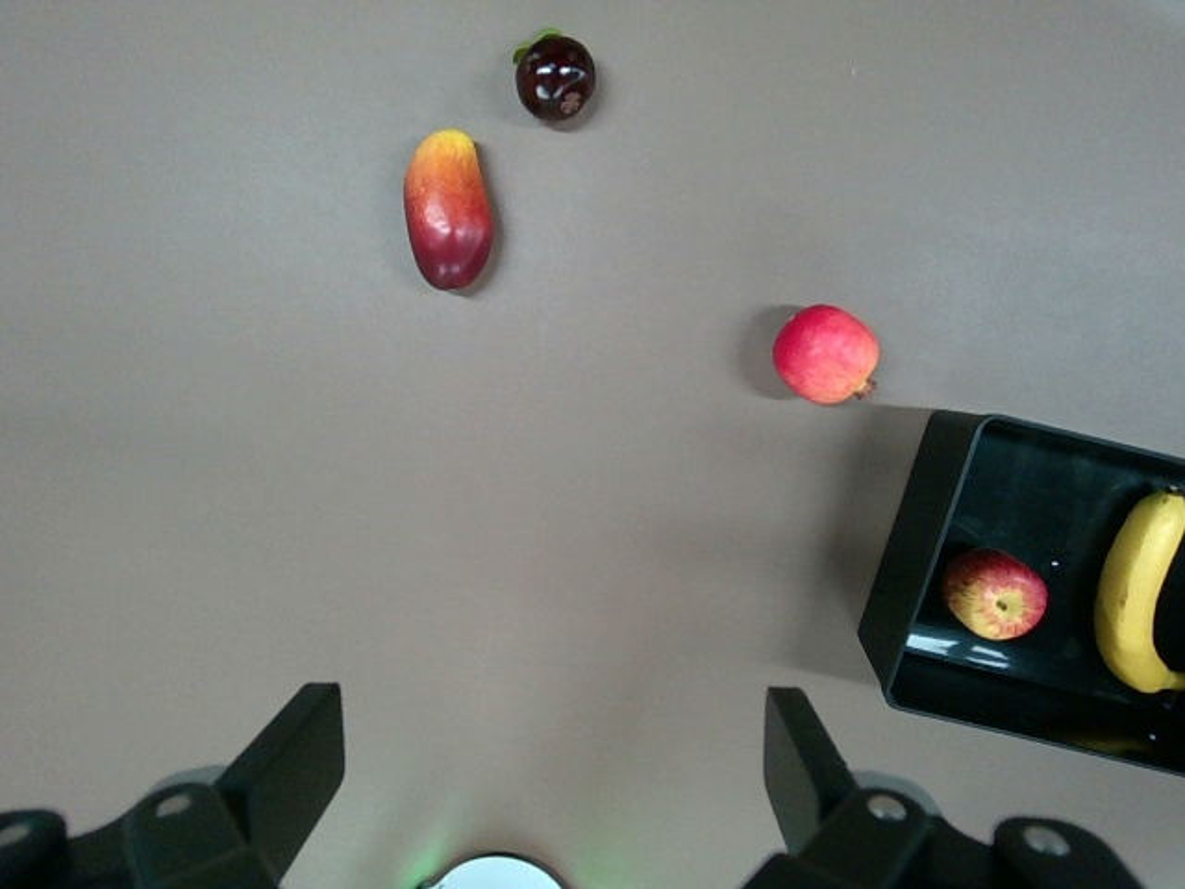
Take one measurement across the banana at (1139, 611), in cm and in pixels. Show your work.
Real size ≈ 17.3 cm
Opposite edges: (1139, 500), (1139, 691)
Size in the image = 691 − 500 = 191 px
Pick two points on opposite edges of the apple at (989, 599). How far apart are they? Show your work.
Real size ≈ 7.0 cm
Opposite edges: (969, 630), (1016, 560)
Size in the image = √((1016 − 969)² + (630 − 560)²) = 84 px
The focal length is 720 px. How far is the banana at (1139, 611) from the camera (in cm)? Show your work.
Depth = focal length × real size / size in the image = 720 × 17.3 / 191 = 65.2 cm
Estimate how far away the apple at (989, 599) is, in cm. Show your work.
Depth = focal length × real size / size in the image = 720 × 7.0 / 84 = 60.0 cm
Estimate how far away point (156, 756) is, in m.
0.712
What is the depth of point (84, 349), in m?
0.633
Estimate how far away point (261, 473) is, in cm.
65.0
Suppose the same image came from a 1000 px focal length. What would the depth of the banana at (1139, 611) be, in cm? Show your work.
Depth = focal length × real size / size in the image = 1000 × 17.3 / 191 = 90.6 cm
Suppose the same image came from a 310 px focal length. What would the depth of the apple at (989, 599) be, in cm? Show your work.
Depth = focal length × real size / size in the image = 310 × 7.0 / 84 = 25.8 cm
